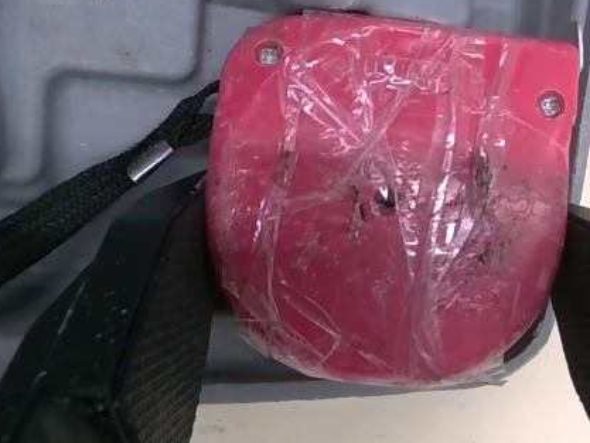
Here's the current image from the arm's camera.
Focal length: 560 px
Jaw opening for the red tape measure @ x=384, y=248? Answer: The estimated width of the red tape measure @ x=384, y=248 is 2.2 inches.
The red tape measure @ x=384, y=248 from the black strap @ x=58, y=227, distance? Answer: The red tape measure @ x=384, y=248 and the black strap @ x=58, y=227 are 2.0 inches apart.
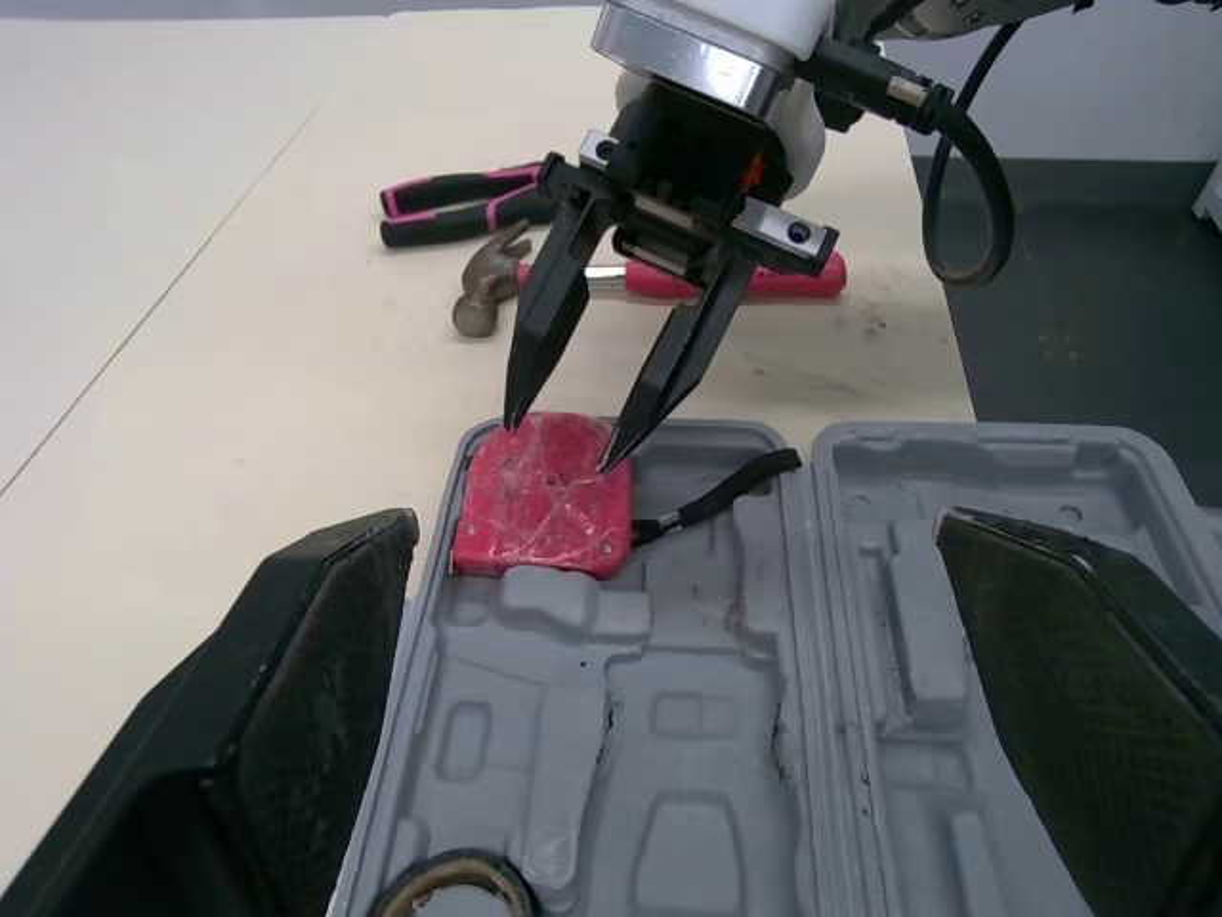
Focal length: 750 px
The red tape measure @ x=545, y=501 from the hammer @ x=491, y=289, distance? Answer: The red tape measure @ x=545, y=501 and the hammer @ x=491, y=289 are 5.4 inches apart.
